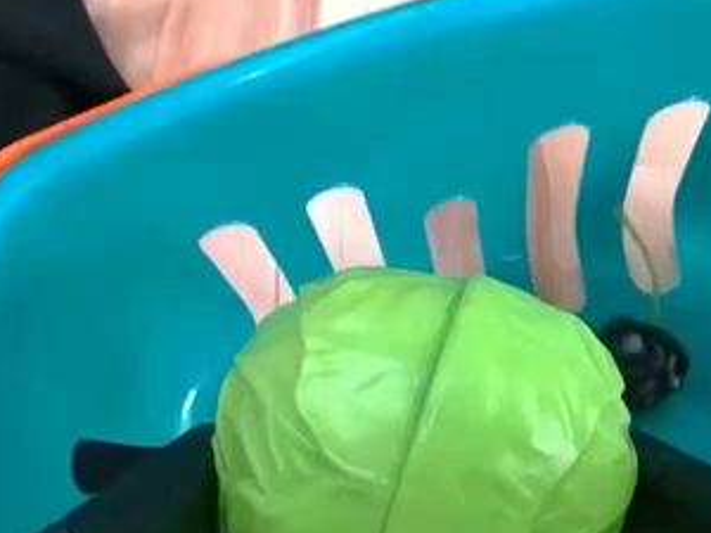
How far does the camera sit from the spot at pixel (529, 230)? Report lengths in metres.
about 0.210 metres

how far the spot at pixel (114, 467) from the spot at pixel (183, 389)
Report lengths in metres.
about 0.029 metres

Estimate depth: the spot at pixel (610, 373). Report lengths in metres.
about 0.092 metres

the camera and the spot at pixel (114, 467) more than 0.1 metres apart? Reply YES or NO.
YES

Need the farther of the spot at pixel (349, 394) and the spot at pixel (183, 389) from the camera.
the spot at pixel (183, 389)

What depth does the camera see the spot at pixel (548, 285) at? Report lengths in metres.
about 0.218 metres

How far does the camera sit from the spot at pixel (252, 425)? Report lengths in metres.
about 0.086 metres

